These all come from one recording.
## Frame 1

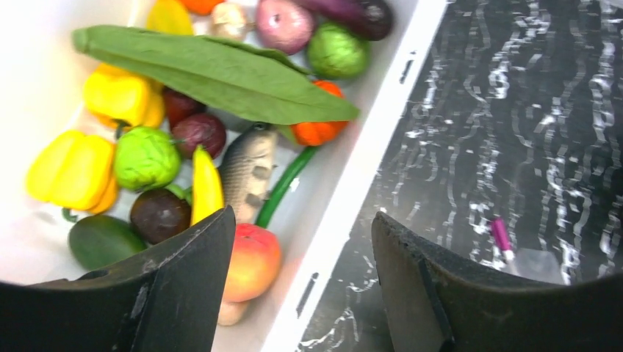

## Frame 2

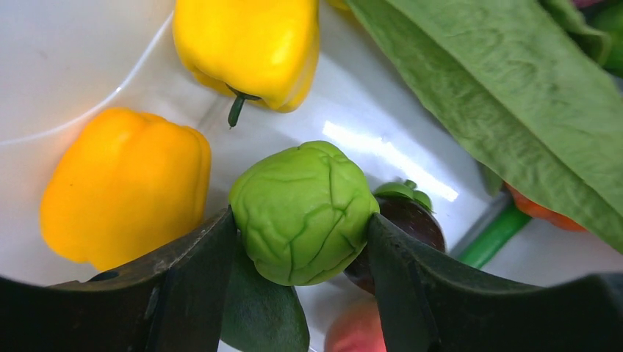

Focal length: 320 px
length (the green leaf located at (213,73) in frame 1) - 25.3 cm
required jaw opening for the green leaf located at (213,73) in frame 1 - 6.8 cm
